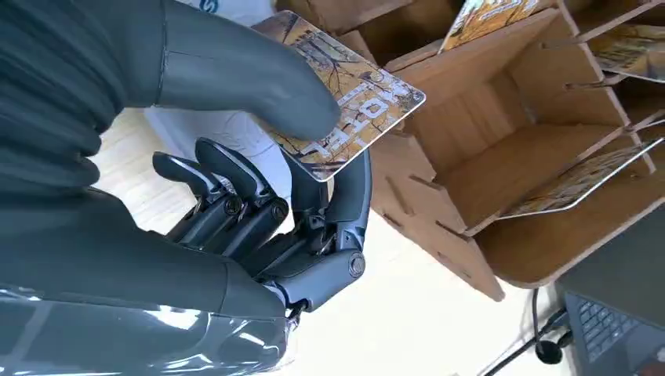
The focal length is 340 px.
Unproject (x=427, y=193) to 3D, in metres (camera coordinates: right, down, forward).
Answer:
(0.044, 0.001, 0.156)

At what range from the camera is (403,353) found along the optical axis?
34.5 centimetres

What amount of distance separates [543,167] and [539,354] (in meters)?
0.36

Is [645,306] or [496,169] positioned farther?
[645,306]

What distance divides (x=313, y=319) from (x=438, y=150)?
17.4 centimetres

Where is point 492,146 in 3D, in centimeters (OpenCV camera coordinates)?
(9.9, -2.7, 21.0)

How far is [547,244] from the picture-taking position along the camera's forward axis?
16.3 cm

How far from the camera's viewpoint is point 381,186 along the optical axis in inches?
8.25

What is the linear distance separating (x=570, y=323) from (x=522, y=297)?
79mm

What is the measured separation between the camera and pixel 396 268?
0.30m

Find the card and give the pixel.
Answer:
(353, 98)

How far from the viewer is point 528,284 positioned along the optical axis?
14.8 cm

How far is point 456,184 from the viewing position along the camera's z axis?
187mm

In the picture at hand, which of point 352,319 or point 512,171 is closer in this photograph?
point 512,171

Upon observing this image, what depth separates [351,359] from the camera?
0.32 metres

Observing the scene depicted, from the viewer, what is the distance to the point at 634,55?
18.7 cm

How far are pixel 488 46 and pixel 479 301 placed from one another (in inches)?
11.57

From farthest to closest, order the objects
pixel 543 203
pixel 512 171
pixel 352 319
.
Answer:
pixel 352 319 → pixel 512 171 → pixel 543 203
